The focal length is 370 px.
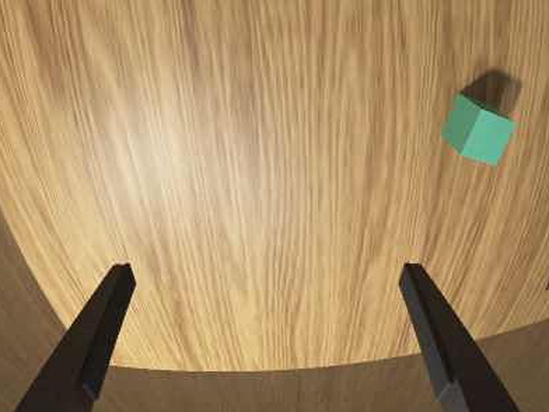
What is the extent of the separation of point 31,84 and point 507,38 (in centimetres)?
32.8

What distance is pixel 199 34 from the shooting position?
0.645ft

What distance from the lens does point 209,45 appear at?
201mm

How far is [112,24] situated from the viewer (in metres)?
0.189

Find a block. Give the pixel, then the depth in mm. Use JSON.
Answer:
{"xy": [476, 129], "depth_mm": 202}

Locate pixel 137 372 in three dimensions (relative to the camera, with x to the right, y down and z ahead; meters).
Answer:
(-0.647, 0.825, 1.615)

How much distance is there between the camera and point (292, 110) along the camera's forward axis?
0.225 metres

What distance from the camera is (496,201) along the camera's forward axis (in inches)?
10.75

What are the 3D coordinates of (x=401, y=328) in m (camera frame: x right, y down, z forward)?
(0.131, 0.130, 0.359)

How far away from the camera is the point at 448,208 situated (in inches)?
10.79

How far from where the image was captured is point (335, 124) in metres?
0.232

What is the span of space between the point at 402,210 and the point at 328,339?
0.165 m

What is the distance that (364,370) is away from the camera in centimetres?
162.9
